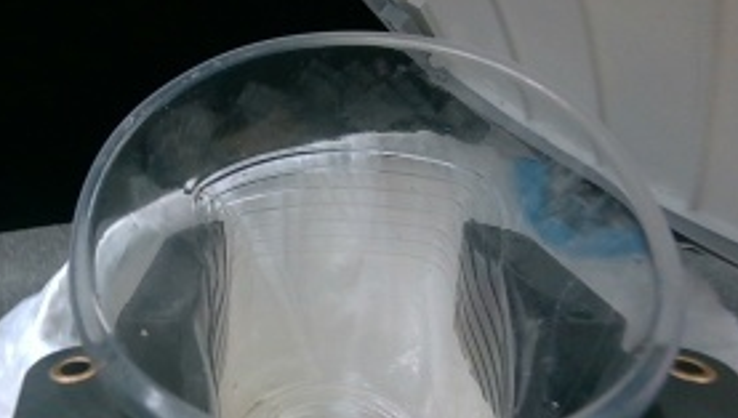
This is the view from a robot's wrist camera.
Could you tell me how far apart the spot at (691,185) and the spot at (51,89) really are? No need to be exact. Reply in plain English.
I'd say 114 cm.
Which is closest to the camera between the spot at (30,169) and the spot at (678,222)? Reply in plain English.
It looks like the spot at (678,222) is nearer.
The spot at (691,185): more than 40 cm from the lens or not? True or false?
false
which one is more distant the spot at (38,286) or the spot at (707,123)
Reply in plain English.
That's the spot at (38,286).
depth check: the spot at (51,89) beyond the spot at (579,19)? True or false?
true
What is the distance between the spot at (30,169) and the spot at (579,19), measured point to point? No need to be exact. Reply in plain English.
approx 125 cm
